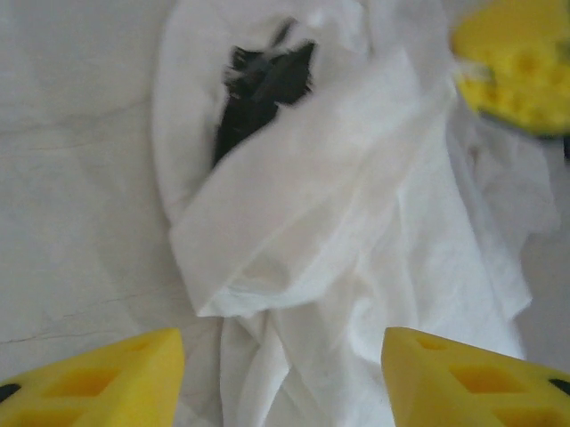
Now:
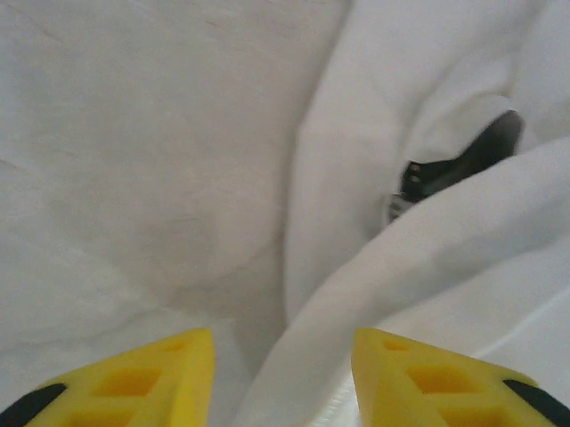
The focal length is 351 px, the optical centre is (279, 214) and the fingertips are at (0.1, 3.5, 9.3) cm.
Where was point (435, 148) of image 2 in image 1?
[253, 41]
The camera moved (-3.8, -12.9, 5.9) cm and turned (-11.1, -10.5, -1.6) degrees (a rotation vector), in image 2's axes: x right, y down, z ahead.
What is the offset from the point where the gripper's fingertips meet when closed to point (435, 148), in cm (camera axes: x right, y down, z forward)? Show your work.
In image 1: (253, 41)
Lens distortion: small
Corrected for the turn = (253, 41) rotated by (11.1, 10.5, 1.6) degrees = (325, -55)
Shift in y = -55 − 148 = -203 px
Pixels from centre = -55 − 214 = -269 px
Depth = (focal length × move down − pixels from centre × move ahead) ÷ shift = (351 × (-12.9) − (-269) × 5.9) ÷ (-203) = (-4527.9 − (-1587.1)) ÷ (-203) = -2940.8 ÷ (-203) = 14.5 cm
Right of the camera = (x − centre x) × depth ÷ focal length = (435 − 279) × 14.5 ÷ 351 = 6.4 cm
Down from the camera = (y − centre y) × depth ÷ focal length = (148 − 214) × 14.5 ÷ 351 = -2.7 cm
Offset = (right, down, depth) − fingertips = (6.4, -2.7, 14.5) − (0.1, 3.5, 9.3) = (6.3, -6.2, 5.2) cm
Is that point where the fingertips would close? no
